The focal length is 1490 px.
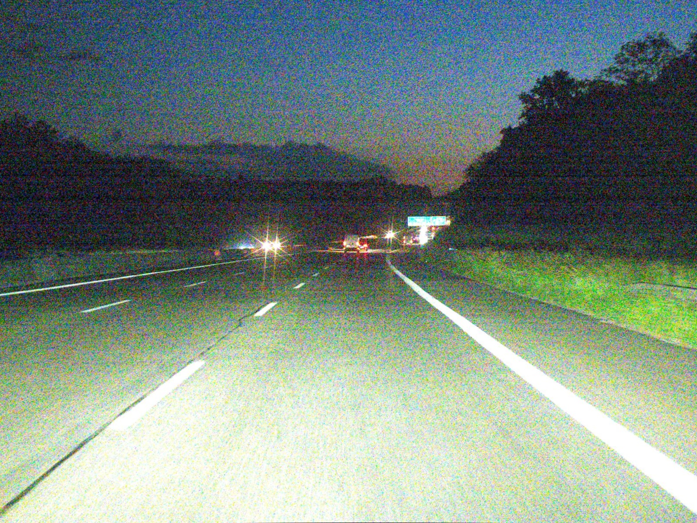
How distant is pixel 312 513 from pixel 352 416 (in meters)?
4.50

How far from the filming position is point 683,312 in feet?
76.9

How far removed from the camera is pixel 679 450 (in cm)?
1101

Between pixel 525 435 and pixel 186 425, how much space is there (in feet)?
8.91

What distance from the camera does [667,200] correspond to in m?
49.9

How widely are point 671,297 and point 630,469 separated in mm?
14882

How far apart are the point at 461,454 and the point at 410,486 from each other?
1418 mm

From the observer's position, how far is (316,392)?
14800 millimetres

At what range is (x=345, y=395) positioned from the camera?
47.7 ft

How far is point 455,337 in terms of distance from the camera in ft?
77.5

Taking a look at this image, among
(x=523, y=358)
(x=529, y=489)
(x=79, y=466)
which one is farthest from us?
(x=523, y=358)

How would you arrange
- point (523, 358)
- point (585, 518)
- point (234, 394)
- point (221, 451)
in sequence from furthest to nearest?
1. point (523, 358)
2. point (234, 394)
3. point (221, 451)
4. point (585, 518)

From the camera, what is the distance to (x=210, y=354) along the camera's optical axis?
63.8ft

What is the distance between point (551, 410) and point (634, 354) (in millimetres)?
7351

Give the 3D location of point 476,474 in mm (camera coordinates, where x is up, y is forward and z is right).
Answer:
(-1383, 9736, 837)

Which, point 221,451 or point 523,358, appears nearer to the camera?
point 221,451

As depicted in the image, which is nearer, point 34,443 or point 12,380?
point 34,443

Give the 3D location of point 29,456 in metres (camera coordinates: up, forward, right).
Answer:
(-1.33, 10.24, -2.18)

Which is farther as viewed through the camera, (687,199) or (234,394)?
(687,199)

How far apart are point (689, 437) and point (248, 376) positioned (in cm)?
598

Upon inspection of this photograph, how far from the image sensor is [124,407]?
522 inches

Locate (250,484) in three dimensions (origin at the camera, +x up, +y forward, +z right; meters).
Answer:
(-1.37, 9.25, -0.61)

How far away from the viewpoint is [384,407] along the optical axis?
537 inches
